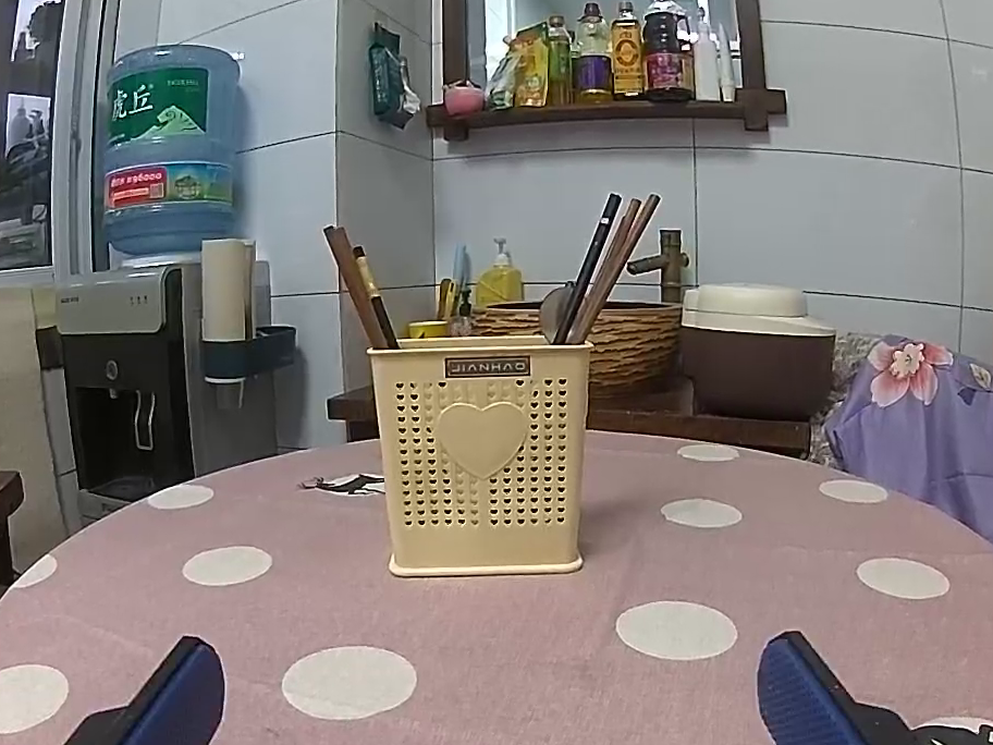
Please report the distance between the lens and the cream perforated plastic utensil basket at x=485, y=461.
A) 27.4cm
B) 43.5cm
B
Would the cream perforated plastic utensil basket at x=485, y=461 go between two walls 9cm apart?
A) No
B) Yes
A
